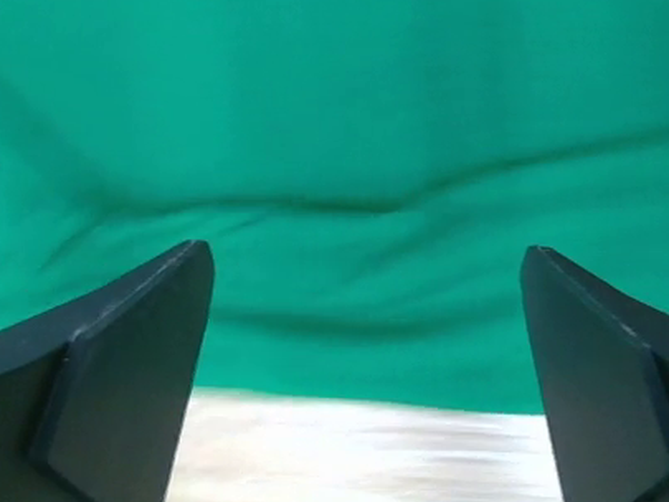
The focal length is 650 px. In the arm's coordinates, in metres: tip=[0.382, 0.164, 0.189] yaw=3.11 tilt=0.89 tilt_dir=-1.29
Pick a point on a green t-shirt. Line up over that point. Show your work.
Green t-shirt: pixel (374, 42)
Where the gripper would land: (497, 209)
Offset right in the picture: about -0.063 m
Offset up in the picture: about 0.083 m
Picture right, in the arm's axes = (cos(yaw), sin(yaw)) = (cos(3.11), sin(3.11)) = (-1.000, 0.032)
Picture up, in the arm's axes = (-sin(yaw), cos(yaw)) = (-0.032, -1.000)
Move = offset right * picture right + offset up * picture up = -0.063 * (-1.000, 0.032) + 0.083 * (-0.032, -1.000) = (0.060, -0.085) m
New position = tip + move = (0.382, 0.164) + (0.060, -0.085) = (0.442, 0.079) m
Distance to move = sqrt(0.060^2 + (-0.085)^2) = 0.104 m
Lined up before the move (within 0.02 m)? 0.104 >= 0.02, so no
